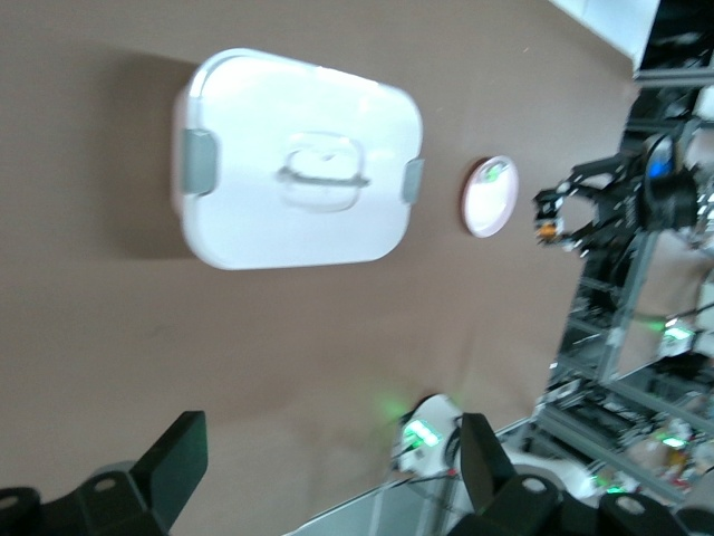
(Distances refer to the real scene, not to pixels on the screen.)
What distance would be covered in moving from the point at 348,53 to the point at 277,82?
10.27 inches

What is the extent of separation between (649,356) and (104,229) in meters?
2.594

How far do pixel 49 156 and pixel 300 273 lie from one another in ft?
1.259

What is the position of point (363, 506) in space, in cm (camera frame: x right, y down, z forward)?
(0.6, 57.7, 106.3)

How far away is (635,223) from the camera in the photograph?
493 millimetres

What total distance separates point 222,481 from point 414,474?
56.4cm

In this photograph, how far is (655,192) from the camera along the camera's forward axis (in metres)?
0.474

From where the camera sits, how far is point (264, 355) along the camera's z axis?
750 millimetres

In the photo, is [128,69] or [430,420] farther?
[430,420]

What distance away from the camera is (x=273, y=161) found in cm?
49.5

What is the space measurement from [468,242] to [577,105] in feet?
1.661

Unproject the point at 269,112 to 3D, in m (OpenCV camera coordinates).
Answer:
(-0.100, -0.177, 0.474)

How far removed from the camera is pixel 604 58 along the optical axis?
1.148 metres

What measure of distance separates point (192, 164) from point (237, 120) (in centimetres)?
6.8

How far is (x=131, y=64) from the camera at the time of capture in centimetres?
50.9

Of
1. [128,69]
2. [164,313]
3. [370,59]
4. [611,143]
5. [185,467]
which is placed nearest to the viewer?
[185,467]

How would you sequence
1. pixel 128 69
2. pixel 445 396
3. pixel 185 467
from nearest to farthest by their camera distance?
pixel 185 467 < pixel 128 69 < pixel 445 396

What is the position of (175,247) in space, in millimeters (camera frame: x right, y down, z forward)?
(-259, -36, 603)

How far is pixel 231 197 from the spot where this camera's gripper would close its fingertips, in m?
0.368

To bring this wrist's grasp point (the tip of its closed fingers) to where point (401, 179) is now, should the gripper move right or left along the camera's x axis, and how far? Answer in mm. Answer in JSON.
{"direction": "right", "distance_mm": 68}

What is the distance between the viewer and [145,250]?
1.902ft

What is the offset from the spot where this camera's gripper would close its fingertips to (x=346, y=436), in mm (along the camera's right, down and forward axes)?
(-21, 296, 784)

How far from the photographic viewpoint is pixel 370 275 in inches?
33.45

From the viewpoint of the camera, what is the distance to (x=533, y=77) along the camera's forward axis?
985mm

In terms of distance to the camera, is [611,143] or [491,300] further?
[611,143]

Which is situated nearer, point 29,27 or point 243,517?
point 29,27

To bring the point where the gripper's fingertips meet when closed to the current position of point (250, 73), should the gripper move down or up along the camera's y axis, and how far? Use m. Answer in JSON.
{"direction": "up", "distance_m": 0.271}
